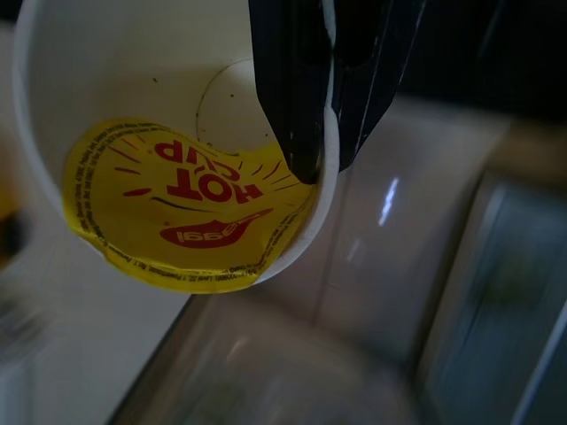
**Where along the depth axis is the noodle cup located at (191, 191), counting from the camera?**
About 12.4 cm.

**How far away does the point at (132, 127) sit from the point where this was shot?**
About 13.2 cm.

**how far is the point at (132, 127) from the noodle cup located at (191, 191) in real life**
About 3.6 cm.

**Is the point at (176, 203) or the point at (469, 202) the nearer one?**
The point at (176, 203).

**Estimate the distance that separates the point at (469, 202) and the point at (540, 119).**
About 20.1 cm.

